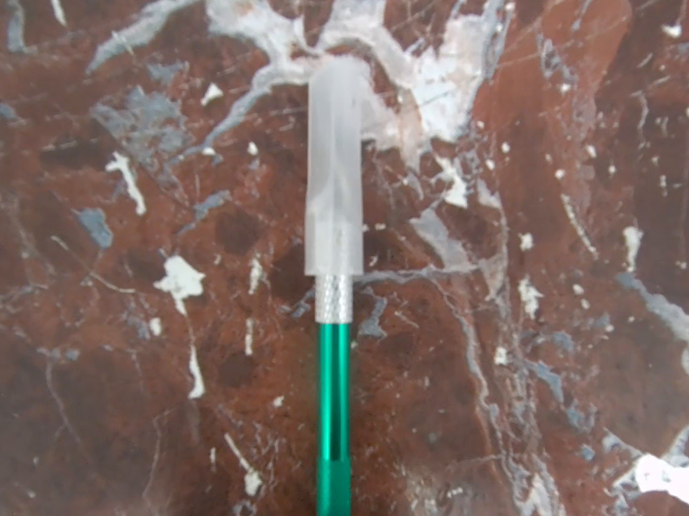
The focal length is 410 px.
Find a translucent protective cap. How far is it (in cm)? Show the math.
Pixel: (340, 81)
Edges: (333, 275), (339, 58)
Apparent span = sqrt((339 - 333)^2 + (275 - 58)^2) = 217 px
True span: about 4.6 cm
Depth = focal length * true span / apparent span = 410 * 4.6 / 217 = 8.7 cm
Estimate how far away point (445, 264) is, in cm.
9.7
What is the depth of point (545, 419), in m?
0.10
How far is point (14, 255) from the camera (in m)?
0.09
